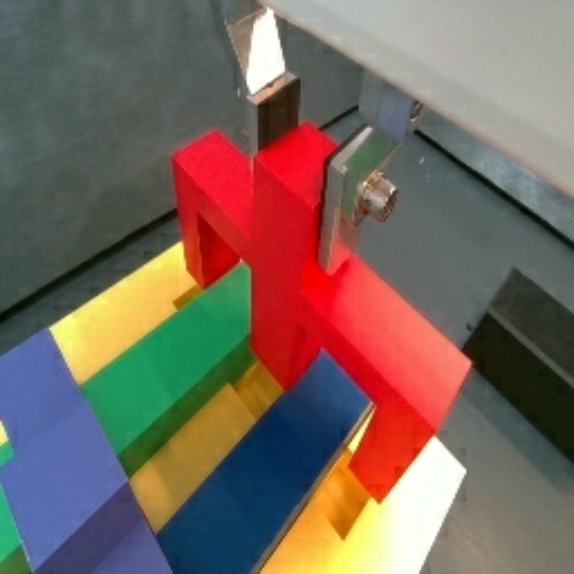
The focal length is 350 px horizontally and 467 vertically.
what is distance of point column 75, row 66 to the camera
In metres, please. I'd say 0.310 metres.
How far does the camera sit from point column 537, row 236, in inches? Depth: 17.3 inches.
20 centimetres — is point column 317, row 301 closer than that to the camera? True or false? true
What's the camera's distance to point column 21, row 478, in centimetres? Around 11.4 centimetres.
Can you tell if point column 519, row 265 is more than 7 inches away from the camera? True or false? true
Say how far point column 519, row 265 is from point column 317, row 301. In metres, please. Close to 0.376 metres.
